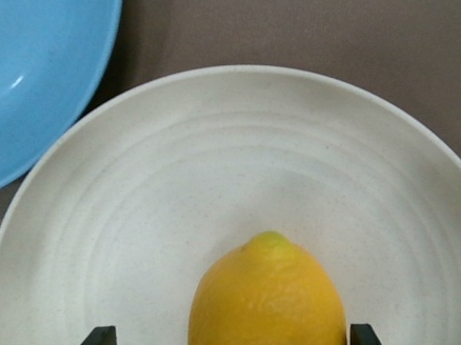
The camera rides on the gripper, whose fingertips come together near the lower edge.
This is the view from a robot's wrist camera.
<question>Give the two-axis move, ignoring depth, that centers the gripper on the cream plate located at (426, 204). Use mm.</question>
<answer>79 mm to the right / 51 mm up</answer>
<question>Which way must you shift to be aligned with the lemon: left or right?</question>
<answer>Right</answer>
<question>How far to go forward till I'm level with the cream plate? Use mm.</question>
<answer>Approx. 7 mm</answer>
